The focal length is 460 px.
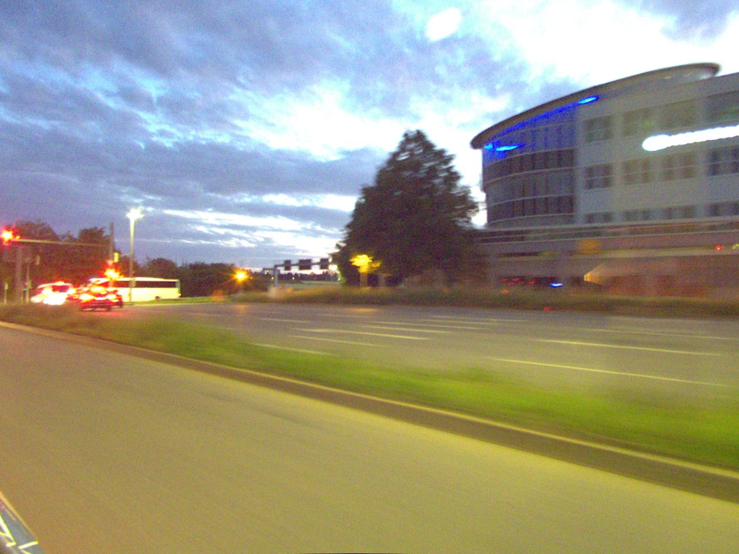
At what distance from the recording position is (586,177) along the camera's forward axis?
37.3 meters

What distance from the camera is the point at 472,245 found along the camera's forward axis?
36.8 m

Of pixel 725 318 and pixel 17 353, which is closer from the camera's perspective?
pixel 17 353

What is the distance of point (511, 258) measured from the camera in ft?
118

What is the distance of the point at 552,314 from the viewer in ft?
64.1

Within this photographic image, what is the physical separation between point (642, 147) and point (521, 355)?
18.4 ft

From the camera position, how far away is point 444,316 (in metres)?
19.3

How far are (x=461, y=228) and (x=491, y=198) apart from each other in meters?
11.9

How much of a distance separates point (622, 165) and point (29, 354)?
3849 cm

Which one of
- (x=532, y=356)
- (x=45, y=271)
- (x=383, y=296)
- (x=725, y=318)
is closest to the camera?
(x=532, y=356)

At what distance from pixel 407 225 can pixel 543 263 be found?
11.2 metres

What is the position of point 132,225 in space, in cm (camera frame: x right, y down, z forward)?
(-3030, -646, 5819)

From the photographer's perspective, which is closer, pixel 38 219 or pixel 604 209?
pixel 604 209

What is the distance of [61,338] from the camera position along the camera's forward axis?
11.7m

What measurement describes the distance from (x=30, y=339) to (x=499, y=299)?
1882cm

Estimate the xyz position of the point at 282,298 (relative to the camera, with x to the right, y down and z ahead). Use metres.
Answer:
(-6.47, 1.57, 34.29)

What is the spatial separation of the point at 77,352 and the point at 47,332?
4.42 metres

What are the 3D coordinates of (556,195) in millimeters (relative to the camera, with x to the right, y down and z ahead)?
(15603, -6611, 38854)

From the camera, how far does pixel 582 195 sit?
122ft

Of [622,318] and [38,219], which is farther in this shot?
[38,219]

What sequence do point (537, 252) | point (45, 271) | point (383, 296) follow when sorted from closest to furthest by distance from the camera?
1. point (383, 296)
2. point (537, 252)
3. point (45, 271)

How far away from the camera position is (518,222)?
41.0m

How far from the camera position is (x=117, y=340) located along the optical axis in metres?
9.96
